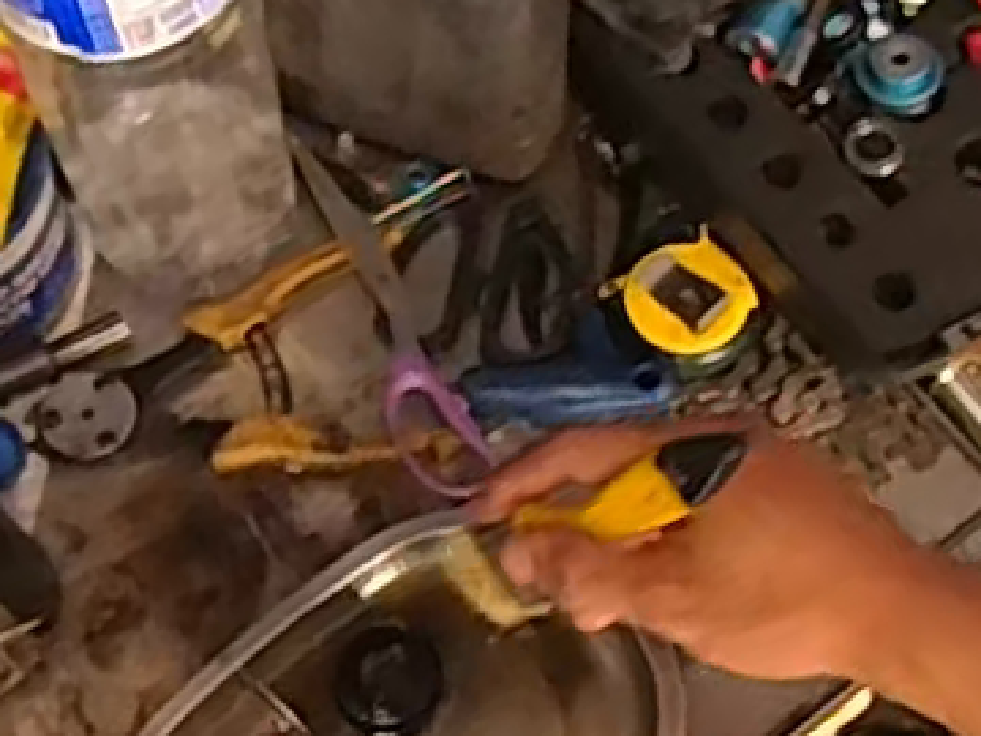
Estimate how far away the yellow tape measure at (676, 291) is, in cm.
65.7
